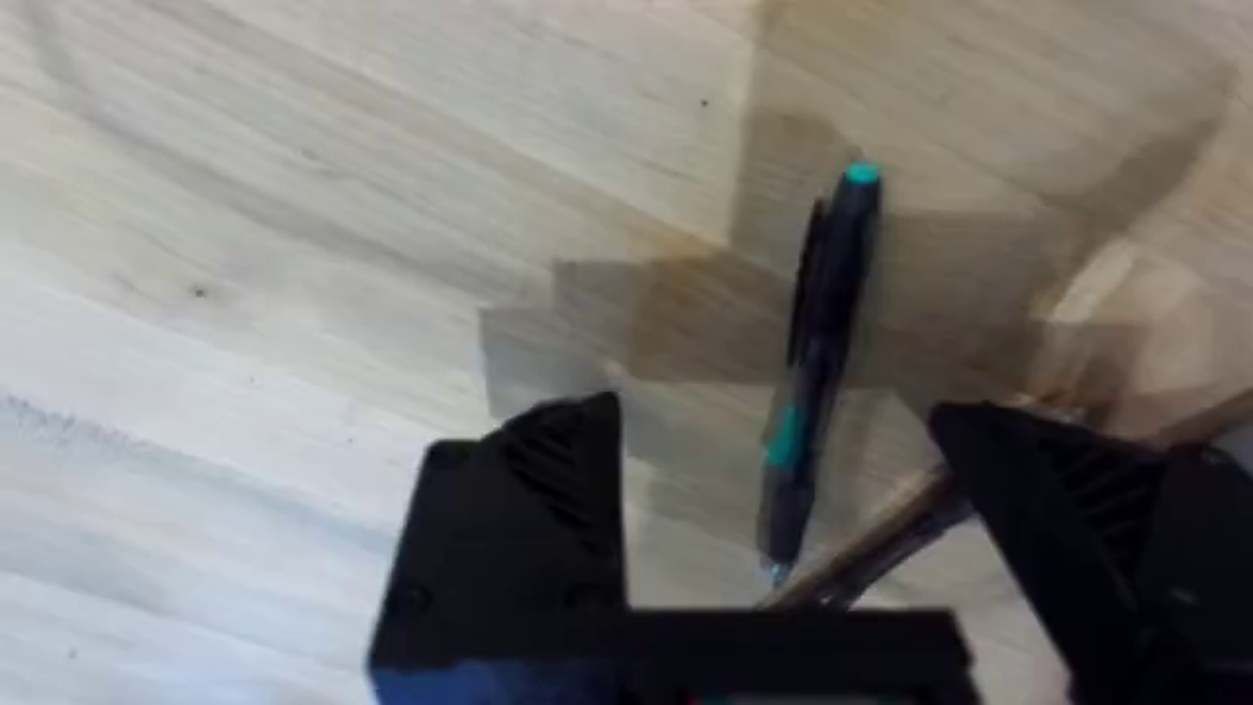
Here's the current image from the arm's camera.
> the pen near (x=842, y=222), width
1.4 centimetres
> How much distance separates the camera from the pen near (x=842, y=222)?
16.8 centimetres
